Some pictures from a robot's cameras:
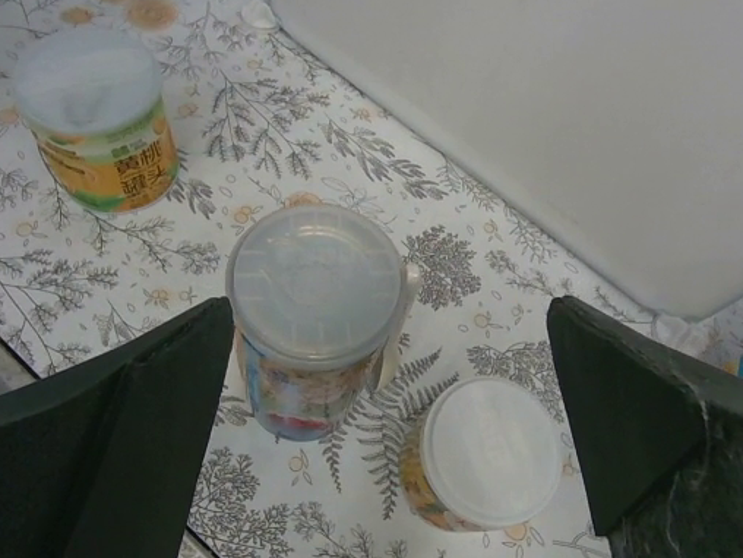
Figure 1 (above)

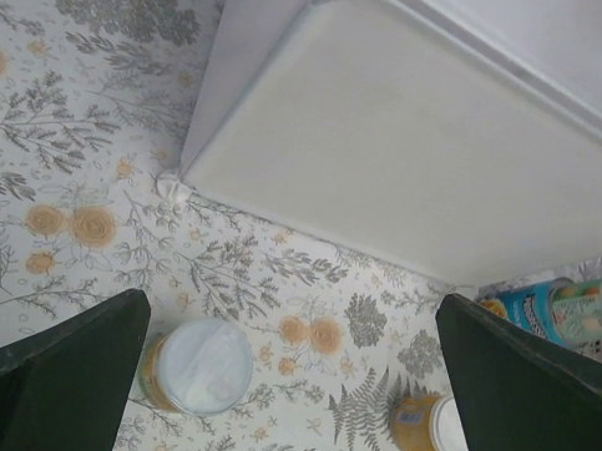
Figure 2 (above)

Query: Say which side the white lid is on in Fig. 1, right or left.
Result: Right
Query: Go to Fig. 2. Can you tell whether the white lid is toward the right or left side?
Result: Left
